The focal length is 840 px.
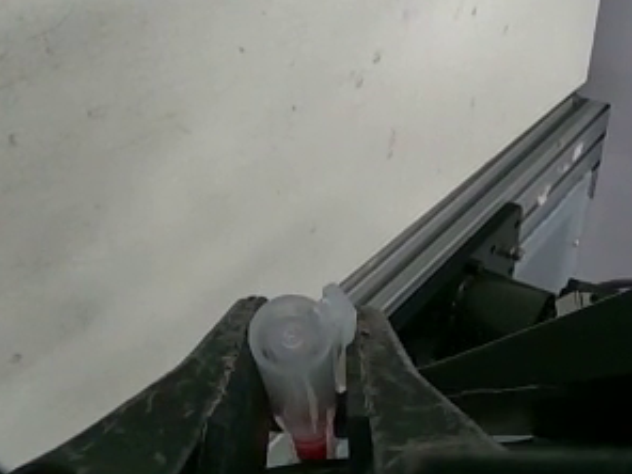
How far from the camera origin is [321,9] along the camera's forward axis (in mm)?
326

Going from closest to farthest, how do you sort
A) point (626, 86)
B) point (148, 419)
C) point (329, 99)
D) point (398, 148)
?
point (148, 419) < point (329, 99) < point (398, 148) < point (626, 86)

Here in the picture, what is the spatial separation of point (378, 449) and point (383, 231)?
35.1 centimetres

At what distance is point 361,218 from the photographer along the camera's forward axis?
40.8cm

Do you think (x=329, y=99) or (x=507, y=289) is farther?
(x=507, y=289)

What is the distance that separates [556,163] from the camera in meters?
0.657

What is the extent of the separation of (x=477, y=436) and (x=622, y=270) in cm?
74.5

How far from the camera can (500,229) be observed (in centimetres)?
57.0

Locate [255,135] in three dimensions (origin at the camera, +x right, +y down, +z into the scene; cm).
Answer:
(-2.3, -3.8, 31.5)

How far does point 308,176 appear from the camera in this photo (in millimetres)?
355

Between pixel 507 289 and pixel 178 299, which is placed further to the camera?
pixel 507 289

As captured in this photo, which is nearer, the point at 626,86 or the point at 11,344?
the point at 11,344

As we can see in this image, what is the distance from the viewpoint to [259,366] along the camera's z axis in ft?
0.363

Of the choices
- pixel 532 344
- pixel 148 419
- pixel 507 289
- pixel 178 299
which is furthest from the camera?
pixel 507 289

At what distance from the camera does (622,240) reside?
768 mm

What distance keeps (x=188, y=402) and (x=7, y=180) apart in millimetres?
150

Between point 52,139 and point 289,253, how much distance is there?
14.3 cm

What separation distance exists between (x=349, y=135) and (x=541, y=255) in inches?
14.69

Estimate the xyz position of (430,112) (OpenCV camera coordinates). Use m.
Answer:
(0.060, -0.065, 0.437)

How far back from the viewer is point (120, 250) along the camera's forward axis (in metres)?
0.272

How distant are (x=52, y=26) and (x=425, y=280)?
0.997ft

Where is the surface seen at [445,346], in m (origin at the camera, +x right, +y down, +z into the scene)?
(0.081, 0.068, 0.522)

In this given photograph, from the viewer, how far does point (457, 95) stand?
460 millimetres
